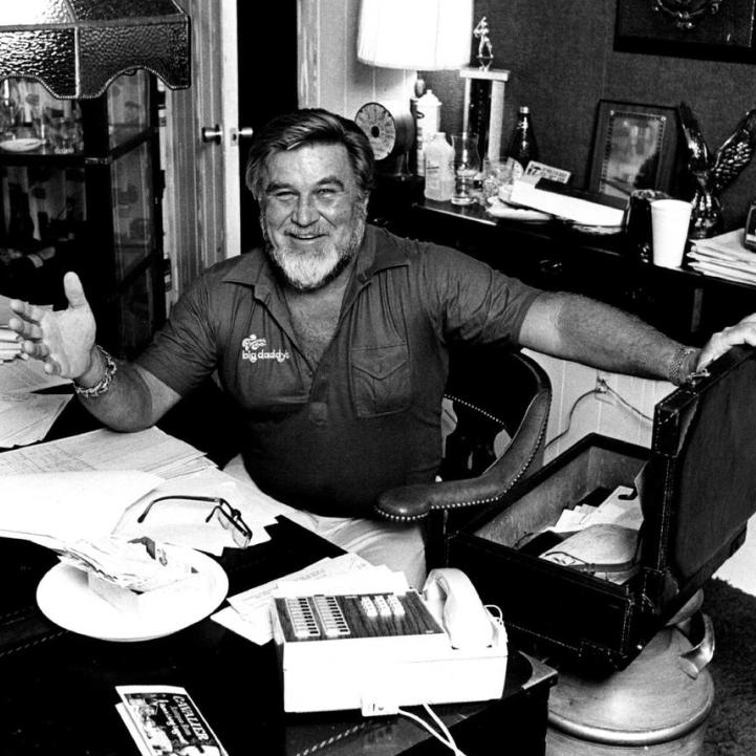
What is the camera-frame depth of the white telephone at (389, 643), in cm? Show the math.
Edges: (279, 658), (505, 627)
True size parallel to the image plane ≈ 27.2 cm
Size in the image = √((505 − 279)² + (658 − 627)²) = 228 px
Focal length ≈ 1130 px
Depth = focal length × true size / size in the image = 1130 × 27.2 / 228 = 134.8 cm
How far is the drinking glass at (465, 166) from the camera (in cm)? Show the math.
Edges: (466, 134), (466, 206)
True size parallel to the image plane ≈ 21.1 cm
Size in the image = 206 − 134 = 72 px
Depth = focal length × true size / size in the image = 1130 × 21.1 / 72 = 331.2 cm
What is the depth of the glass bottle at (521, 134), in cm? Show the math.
Edges: (529, 107), (513, 161)
True size parallel to the image plane ≈ 16.0 cm
Size in the image = √((529 − 513)² + (161 − 107)²) = 56 px
Depth = focal length × true size / size in the image = 1130 × 16.0 / 56 = 322.9 cm
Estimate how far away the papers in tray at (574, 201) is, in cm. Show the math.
Edges: (509, 190), (624, 219)
True size parallel to the image plane ≈ 31.3 cm
Size in the image = √((624 − 509)² + (219 − 190)²) = 119 px
Depth = focal length × true size / size in the image = 1130 × 31.3 / 119 = 297.2 cm
